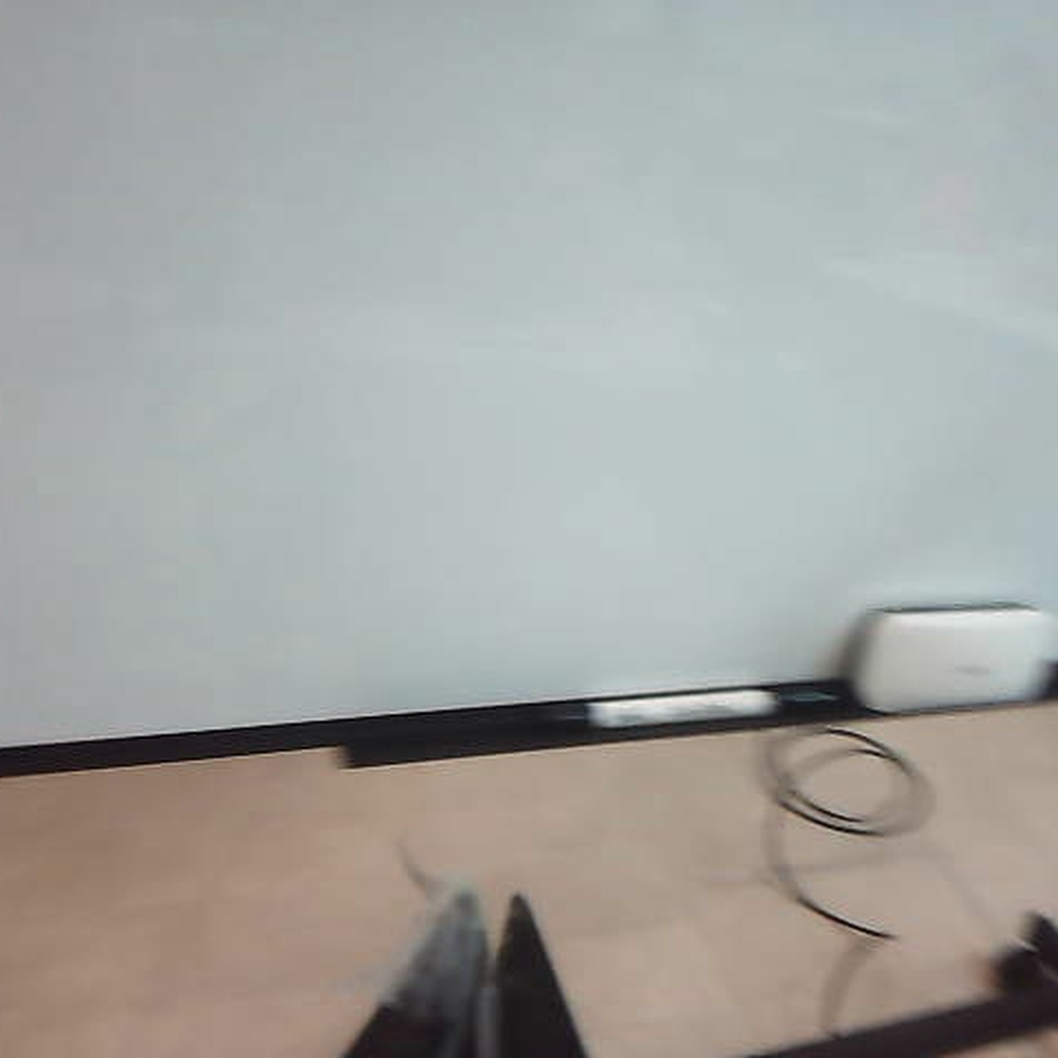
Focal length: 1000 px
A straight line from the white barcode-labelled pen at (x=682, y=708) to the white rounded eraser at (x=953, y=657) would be seven inches long.
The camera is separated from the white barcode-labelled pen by twenty-two inches.
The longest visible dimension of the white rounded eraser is five inches.
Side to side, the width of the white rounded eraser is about two inches.
